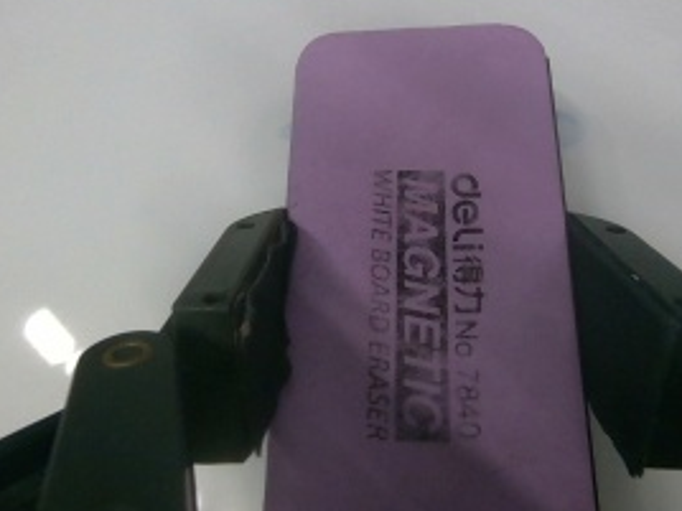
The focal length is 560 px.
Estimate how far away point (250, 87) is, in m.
0.146
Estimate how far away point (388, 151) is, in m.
0.097
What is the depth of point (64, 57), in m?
0.156
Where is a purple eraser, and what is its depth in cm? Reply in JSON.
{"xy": [431, 438], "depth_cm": 8.1}
